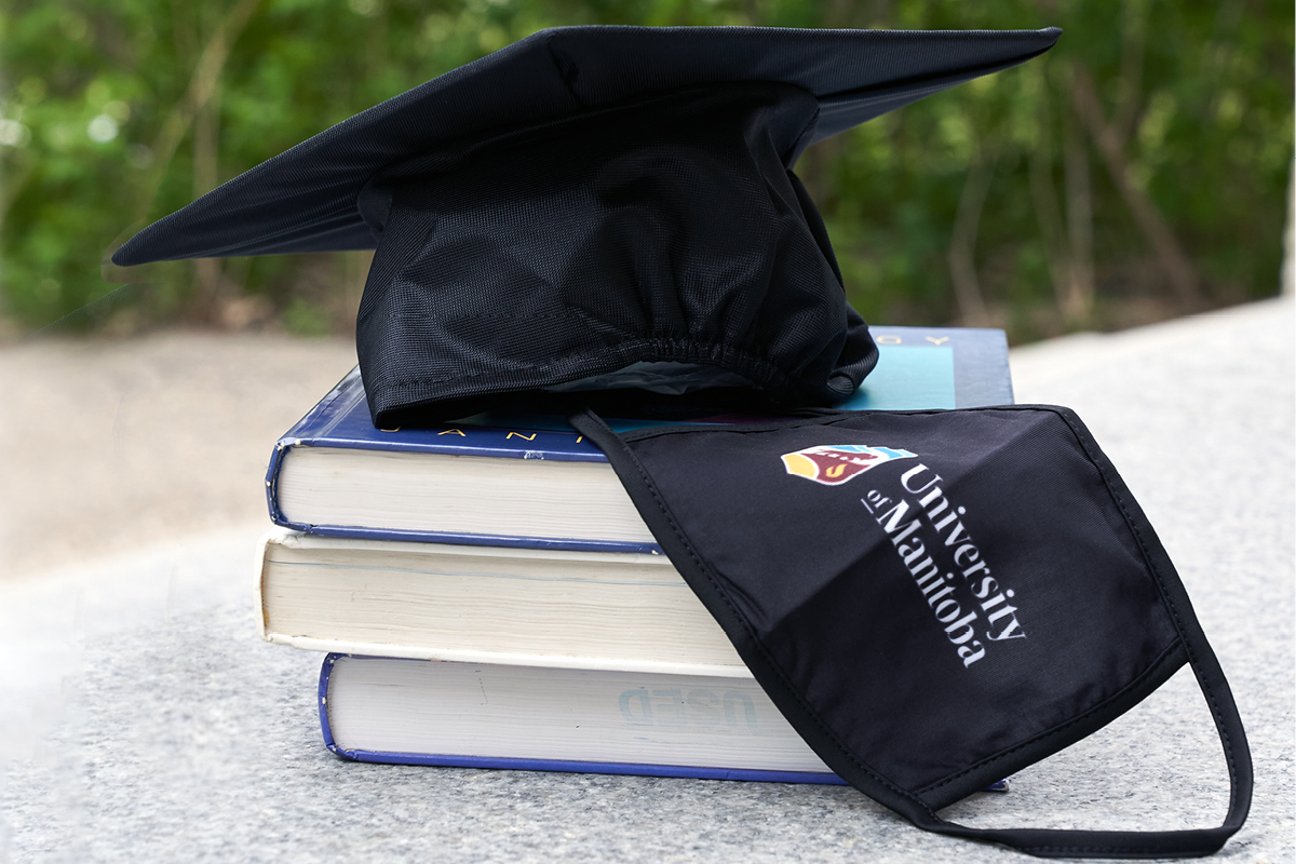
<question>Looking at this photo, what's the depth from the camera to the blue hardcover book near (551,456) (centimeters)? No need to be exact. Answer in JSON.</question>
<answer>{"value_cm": 52}</answer>
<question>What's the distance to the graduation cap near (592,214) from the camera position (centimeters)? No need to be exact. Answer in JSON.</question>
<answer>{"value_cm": 56}</answer>
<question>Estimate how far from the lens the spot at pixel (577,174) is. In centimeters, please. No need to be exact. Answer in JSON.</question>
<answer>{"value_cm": 57}</answer>
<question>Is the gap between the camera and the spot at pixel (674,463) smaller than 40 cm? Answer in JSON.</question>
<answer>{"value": false}</answer>
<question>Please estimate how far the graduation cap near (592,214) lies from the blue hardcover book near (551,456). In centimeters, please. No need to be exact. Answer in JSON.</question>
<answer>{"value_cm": 9}</answer>
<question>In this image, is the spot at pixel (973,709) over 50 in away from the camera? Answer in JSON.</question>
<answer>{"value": false}</answer>
